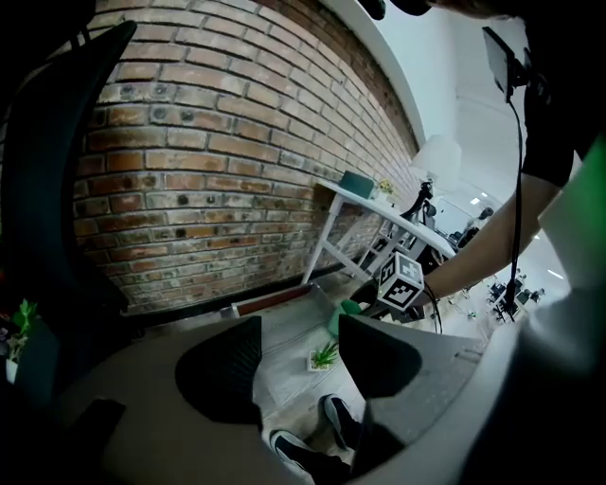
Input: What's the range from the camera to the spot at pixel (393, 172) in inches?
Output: It's roughly 41.6 inches from the lens.
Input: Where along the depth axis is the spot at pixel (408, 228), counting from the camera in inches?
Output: Around 14.6 inches.
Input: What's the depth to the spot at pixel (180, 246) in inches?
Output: I'd estimate 16.7 inches.
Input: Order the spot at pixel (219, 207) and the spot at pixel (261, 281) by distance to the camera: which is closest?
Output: That would be the spot at pixel (219, 207).
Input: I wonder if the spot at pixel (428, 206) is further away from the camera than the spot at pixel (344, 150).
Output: Yes.
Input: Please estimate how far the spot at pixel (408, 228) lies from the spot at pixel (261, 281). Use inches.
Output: Best guess: 30.2 inches.
